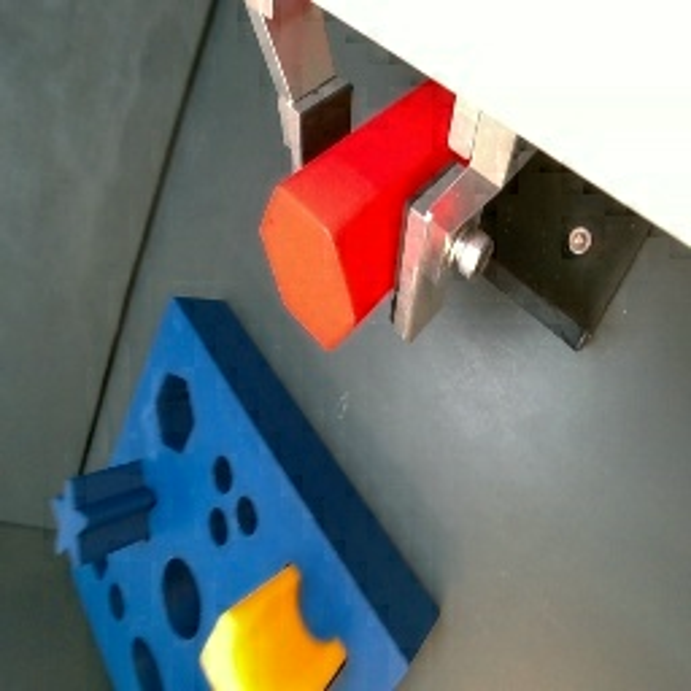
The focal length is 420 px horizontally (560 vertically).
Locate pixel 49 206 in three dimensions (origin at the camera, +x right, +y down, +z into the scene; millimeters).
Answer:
(-246, -91, 359)

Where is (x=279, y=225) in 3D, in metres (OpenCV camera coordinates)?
(-0.017, -0.028, 0.127)

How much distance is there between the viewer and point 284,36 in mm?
121

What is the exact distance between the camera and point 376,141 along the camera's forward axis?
13.3cm

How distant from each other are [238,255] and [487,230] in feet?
0.618

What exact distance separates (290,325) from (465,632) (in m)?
0.184

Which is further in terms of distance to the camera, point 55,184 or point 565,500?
point 55,184

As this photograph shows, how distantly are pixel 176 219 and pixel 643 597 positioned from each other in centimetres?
37.3

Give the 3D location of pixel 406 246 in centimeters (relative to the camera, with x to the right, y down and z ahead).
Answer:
(1.9, -2.1, 11.5)

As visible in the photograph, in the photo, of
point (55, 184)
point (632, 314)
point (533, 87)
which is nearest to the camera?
point (533, 87)

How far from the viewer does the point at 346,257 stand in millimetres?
116

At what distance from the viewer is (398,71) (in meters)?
0.258

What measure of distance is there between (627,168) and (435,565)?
0.219 meters

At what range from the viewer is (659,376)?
0.192 meters

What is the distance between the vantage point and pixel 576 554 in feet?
0.690

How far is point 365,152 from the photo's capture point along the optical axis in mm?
130

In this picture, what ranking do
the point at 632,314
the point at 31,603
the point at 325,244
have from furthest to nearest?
the point at 31,603 → the point at 632,314 → the point at 325,244

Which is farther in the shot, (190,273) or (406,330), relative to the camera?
(190,273)

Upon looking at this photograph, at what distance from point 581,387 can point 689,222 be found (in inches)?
6.48

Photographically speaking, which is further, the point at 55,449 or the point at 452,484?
the point at 55,449

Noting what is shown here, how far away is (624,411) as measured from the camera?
0.199m

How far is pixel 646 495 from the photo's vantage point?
0.640ft

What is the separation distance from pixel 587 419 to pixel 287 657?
176mm
